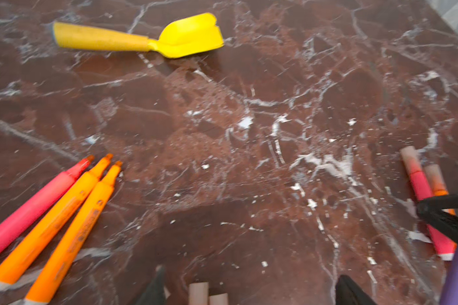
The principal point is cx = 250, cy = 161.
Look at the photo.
**Question:** Find x, y, z, in metres, such that the yellow toy shovel is at the fingertip point plus (x, y, z) along the camera axes x forward, y left, z up.
**Answer:** 0.226, 0.085, 0.222

